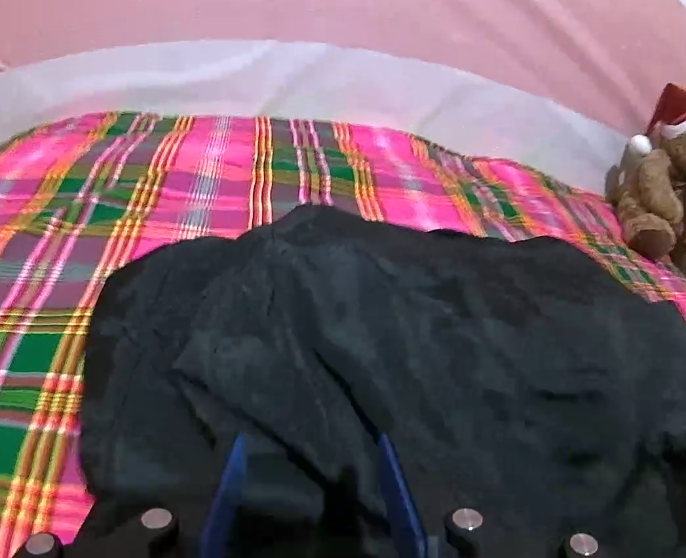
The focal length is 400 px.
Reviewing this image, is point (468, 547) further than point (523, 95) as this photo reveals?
No

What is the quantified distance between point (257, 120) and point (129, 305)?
553 mm

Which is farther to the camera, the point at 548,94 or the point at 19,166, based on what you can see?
the point at 548,94

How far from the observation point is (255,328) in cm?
17.3

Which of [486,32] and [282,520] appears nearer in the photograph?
[282,520]

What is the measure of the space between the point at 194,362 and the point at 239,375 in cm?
2.1

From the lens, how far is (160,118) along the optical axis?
0.61 meters

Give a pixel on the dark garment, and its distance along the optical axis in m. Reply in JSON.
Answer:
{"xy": [447, 332], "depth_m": 0.169}

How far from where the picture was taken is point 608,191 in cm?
85.4

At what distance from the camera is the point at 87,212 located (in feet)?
1.17

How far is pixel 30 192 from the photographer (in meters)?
0.37

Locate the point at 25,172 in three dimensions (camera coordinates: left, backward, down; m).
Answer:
(0.409, -0.398, -0.161)

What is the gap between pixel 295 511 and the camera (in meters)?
0.13

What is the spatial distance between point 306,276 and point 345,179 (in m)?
0.36

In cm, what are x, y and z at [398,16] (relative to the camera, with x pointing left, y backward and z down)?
(-10.8, -61.0, -47.6)

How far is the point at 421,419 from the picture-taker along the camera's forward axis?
14.8 centimetres

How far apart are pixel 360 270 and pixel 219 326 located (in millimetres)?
70

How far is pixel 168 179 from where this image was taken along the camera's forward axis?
43.3 centimetres
